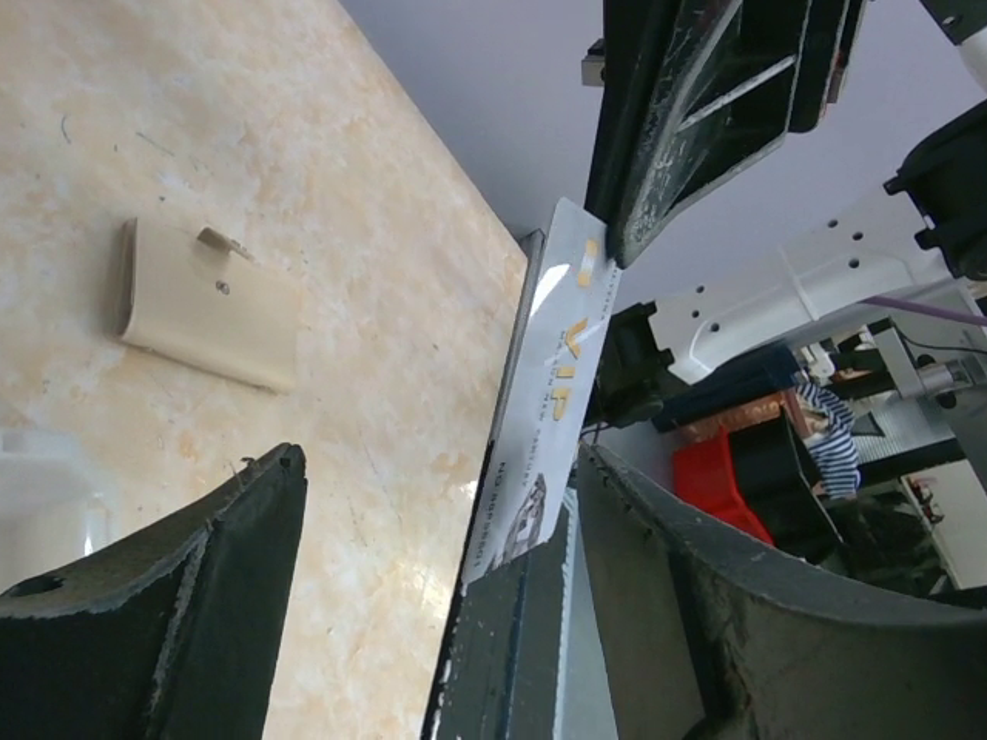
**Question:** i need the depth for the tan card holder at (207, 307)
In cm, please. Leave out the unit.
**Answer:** 36.0

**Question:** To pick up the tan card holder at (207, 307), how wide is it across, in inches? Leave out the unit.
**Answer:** 4.1

